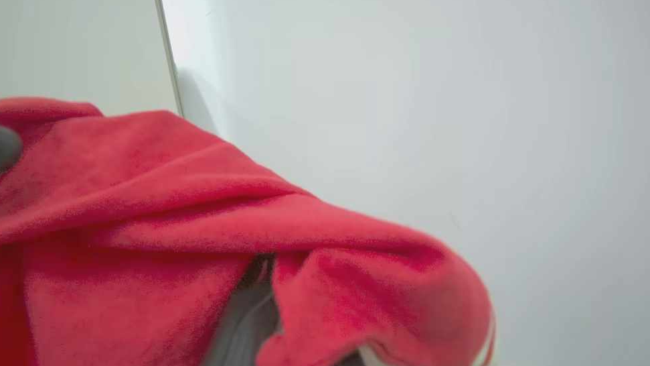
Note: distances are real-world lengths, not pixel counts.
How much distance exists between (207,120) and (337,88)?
1.573ft

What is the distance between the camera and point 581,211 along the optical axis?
1.650 ft

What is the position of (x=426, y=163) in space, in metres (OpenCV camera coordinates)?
(0.183, -0.033, 0.626)

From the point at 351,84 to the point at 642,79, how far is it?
0.421 metres

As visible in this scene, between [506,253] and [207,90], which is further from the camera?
[207,90]

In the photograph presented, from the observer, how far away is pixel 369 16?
2.031ft

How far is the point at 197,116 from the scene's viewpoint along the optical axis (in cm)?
101.2

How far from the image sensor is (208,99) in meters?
0.958

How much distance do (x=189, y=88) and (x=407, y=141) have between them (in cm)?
70.3

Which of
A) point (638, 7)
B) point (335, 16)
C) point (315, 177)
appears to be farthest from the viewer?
point (315, 177)

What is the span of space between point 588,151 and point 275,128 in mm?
606

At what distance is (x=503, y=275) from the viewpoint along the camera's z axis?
59.0cm

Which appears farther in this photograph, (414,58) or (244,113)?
(244,113)

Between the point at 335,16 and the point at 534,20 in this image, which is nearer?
the point at 534,20

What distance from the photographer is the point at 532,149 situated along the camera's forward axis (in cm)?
52.2

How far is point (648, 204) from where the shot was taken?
0.455 m

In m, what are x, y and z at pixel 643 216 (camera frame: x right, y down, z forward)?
(0.429, 0.046, 0.460)

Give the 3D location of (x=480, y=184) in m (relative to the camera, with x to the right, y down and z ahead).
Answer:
(0.260, 0.005, 0.579)

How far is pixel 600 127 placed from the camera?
0.469 metres

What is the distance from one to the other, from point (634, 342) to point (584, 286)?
109mm

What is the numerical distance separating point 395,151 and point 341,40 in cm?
23.7

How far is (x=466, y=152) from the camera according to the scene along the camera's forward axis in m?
0.580

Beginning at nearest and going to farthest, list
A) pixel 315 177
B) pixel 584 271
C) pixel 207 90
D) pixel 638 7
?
pixel 638 7 < pixel 584 271 < pixel 315 177 < pixel 207 90
